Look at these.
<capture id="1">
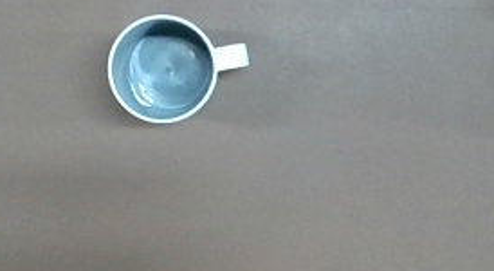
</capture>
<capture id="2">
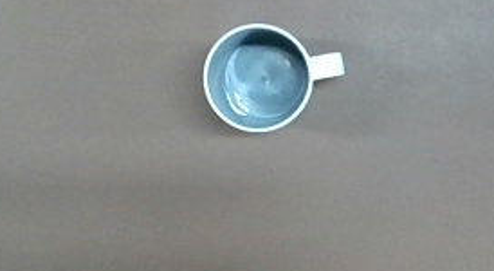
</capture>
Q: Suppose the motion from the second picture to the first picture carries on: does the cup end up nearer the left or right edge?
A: left
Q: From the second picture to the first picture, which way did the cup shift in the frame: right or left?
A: left
